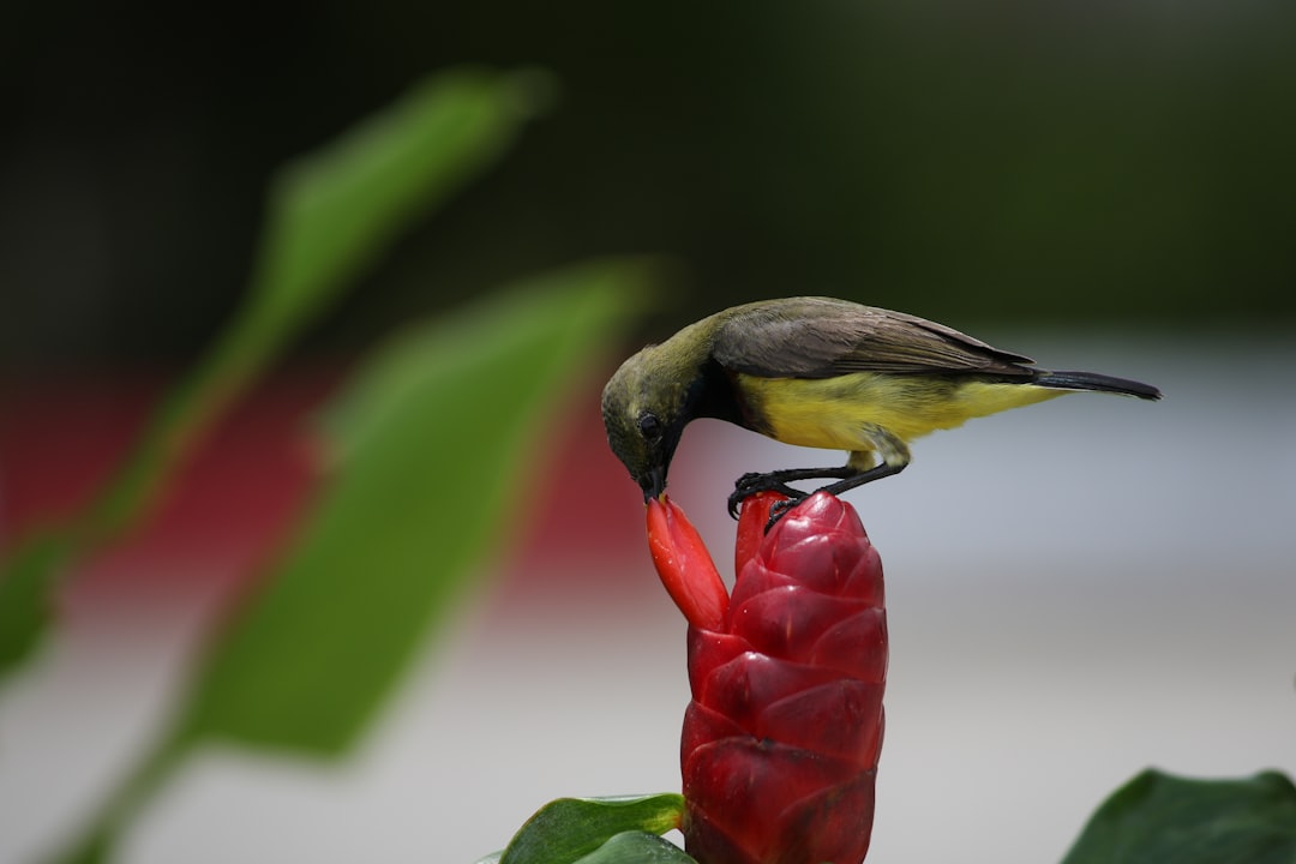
How wide does the hand have to open to take the small sunbird?
Maybe 3.1 centimetres.
Distance of the small sunbird from the lens?
33.3 centimetres or so.
